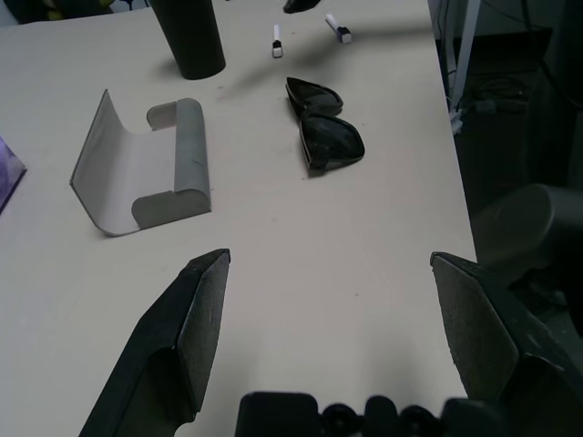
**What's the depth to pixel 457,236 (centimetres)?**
Looks like 21.6 cm.

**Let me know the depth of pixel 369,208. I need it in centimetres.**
It's roughly 24.8 cm from the lens.

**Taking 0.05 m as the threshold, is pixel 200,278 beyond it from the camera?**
Yes

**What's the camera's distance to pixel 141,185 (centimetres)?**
It's 30.8 cm away.

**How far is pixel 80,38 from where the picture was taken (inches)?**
Maybe 27.6 in.

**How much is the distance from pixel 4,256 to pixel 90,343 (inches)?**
Looks like 5.3 in.

